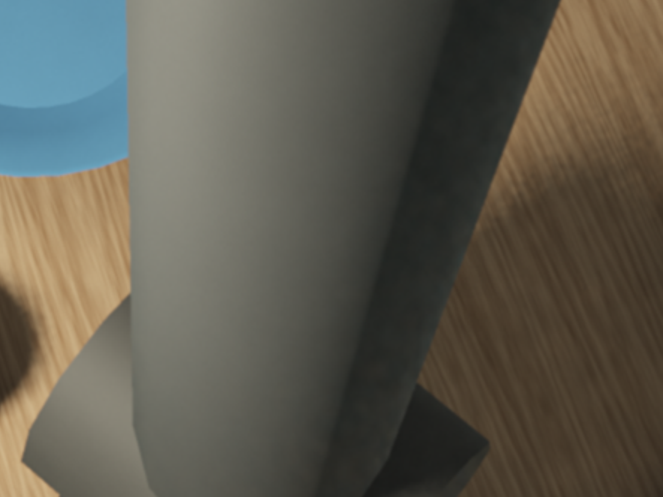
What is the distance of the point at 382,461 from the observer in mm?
690

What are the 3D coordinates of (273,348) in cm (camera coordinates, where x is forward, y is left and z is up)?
(51.8, 1.3, -2.3)

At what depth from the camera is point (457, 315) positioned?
0.93m

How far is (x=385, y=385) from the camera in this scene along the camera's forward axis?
0.57m

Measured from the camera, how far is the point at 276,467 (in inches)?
24.23

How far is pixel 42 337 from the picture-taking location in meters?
0.91

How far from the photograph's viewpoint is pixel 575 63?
3.225 feet

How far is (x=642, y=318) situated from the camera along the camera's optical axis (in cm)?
94.1

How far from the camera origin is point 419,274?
49.4 centimetres

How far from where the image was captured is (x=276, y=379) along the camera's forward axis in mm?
539
